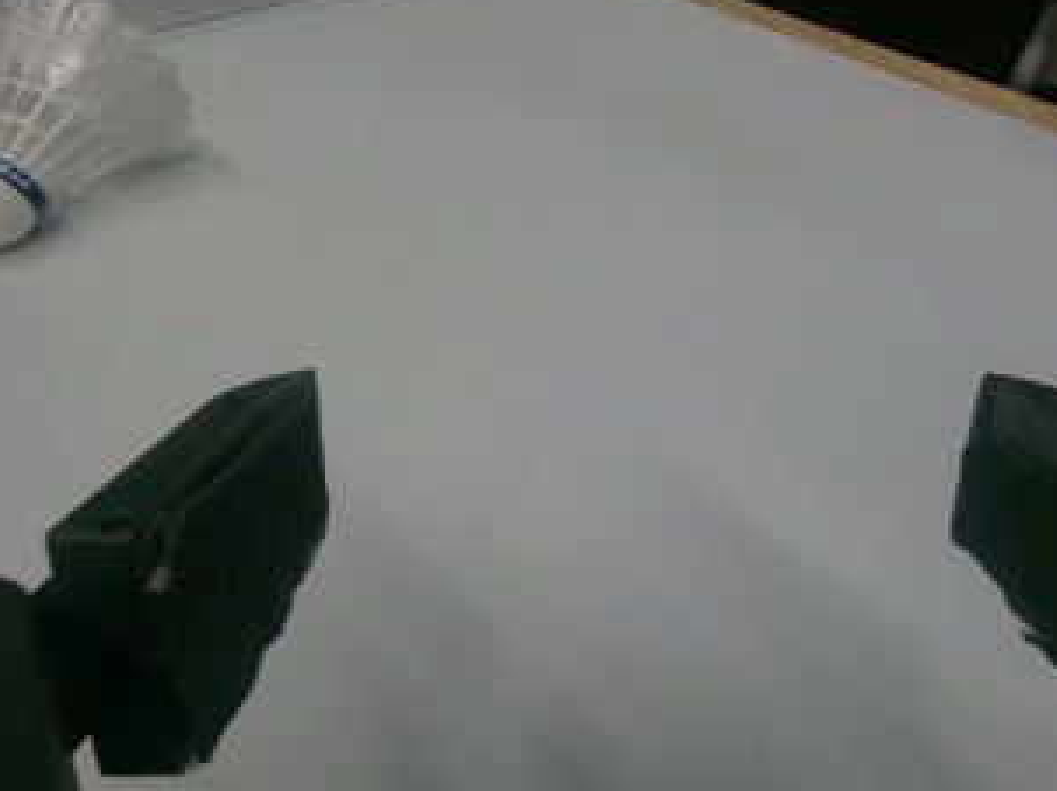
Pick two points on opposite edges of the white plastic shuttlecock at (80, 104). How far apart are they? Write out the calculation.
Actual span ≈ 7.1 cm
Edges: (31, 229), (114, 21)
Span in the image = √((114 - 31)² + (229 - 21)²) = 224 px
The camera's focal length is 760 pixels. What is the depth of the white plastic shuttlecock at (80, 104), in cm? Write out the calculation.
Distance from the camera = focal length · actual span / span in the image = 760 · 7.1 / 224 = 24.1 cm
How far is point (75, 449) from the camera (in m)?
0.185
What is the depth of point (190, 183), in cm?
27.1
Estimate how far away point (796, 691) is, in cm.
15.8
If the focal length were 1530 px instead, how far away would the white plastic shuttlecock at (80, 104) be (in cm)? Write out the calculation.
Distance from the camera = focal length · actual span / span in the image = 1530 · 7.1 / 224 = 48.5 cm
